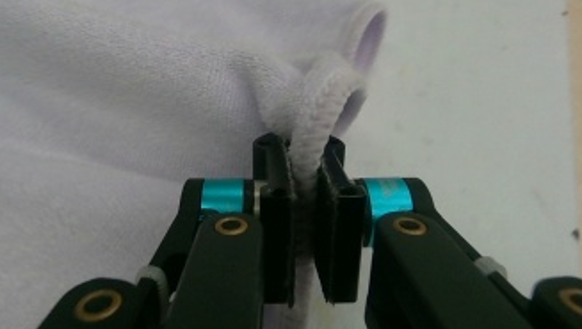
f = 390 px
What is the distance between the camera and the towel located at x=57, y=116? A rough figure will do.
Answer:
Depth: 12 centimeters.
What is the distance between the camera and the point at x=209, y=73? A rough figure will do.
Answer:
Depth: 11 centimeters.
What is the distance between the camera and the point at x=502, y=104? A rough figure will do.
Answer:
Depth: 17 centimeters.
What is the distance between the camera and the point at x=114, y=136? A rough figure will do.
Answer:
Depth: 12 centimeters.
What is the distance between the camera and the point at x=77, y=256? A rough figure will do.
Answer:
Depth: 9 centimeters.
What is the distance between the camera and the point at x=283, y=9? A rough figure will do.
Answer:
Depth: 15 centimeters.
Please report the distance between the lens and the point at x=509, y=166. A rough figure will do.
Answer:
Roughly 15 centimeters from the viewpoint.
